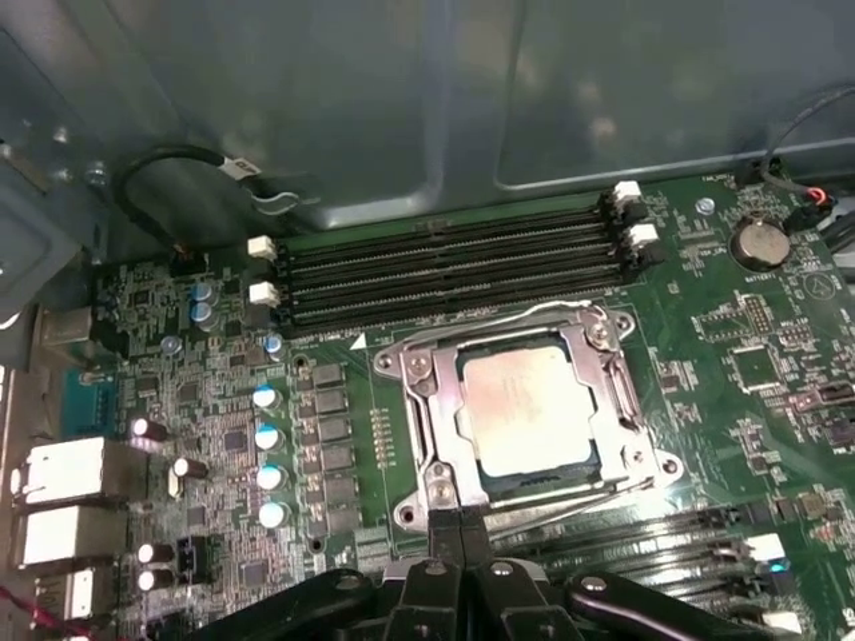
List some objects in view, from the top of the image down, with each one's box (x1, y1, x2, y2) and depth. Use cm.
- black cable: [760, 84, 855, 198]; 19.8 cm
- black cable: [111, 144, 226, 254]; 17.0 cm
- green motherboard: [98, 175, 855, 640]; 19.1 cm
- black RAM slot: [291, 208, 604, 268]; 22.0 cm
- black RAM slot: [287, 230, 612, 283]; 21.5 cm
- black RAM slot: [290, 247, 611, 312]; 21.4 cm
- black RAM slot: [293, 264, 617, 318]; 21.0 cm
- black RAM slot: [281, 268, 623, 335]; 20.9 cm
- cylindrical capacitor: [190, 282, 219, 306]; 20.7 cm
- cylindrical capacitor: [190, 302, 219, 333]; 20.3 cm
- cylindrical capacitor: [263, 334, 285, 362]; 19.8 cm
- cylindrical capacitor: [252, 385, 282, 411]; 19.1 cm
- cylindrical capacitor: [131, 418, 168, 442]; 18.3 cm
- cylindrical capacitor: [255, 423, 282, 451]; 18.5 cm
- cylindrical capacitor: [172, 457, 208, 479]; 17.8 cm
- cylindrical capacitor: [256, 463, 286, 491]; 18.0 cm
- cylindrical capacitor: [258, 502, 289, 529]; 17.5 cm
- cylindrical capacitor: [138, 544, 175, 564]; 16.8 cm
- cylindrical capacitor: [138, 569, 175, 592]; 16.6 cm

